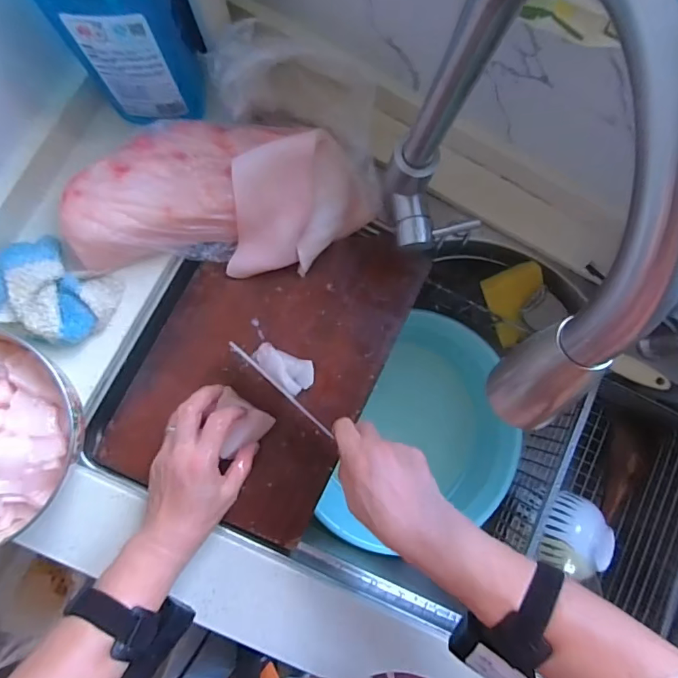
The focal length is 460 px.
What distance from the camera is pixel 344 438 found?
0.411 m

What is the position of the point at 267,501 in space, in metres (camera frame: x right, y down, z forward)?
(-0.077, 0.180, 0.514)

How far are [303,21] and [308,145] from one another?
132mm

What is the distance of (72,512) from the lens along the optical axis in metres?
0.485

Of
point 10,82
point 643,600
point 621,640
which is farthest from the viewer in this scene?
point 643,600

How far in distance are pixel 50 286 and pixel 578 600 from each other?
1.763 feet

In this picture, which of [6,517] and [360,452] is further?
[6,517]

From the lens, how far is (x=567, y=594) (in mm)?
320

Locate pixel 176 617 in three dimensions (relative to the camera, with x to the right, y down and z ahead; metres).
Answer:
(-0.144, 0.251, 0.425)

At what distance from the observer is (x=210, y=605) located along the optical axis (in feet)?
1.579

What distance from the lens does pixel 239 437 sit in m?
0.487

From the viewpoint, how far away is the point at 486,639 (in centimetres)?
35.0

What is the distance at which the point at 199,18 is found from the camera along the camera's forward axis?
0.446m

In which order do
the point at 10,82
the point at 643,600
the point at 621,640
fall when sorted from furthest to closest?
1. the point at 643,600
2. the point at 10,82
3. the point at 621,640

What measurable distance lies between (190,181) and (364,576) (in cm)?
47.7

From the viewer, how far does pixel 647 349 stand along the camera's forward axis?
21.24 inches

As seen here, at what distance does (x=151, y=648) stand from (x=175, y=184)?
0.420 meters

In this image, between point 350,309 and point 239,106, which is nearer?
point 239,106

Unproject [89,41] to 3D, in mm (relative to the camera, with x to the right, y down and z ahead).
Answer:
(-203, -246, 398)

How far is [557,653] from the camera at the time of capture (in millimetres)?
305

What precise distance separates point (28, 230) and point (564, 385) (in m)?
0.541

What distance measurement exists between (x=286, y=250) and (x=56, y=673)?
1.301 ft
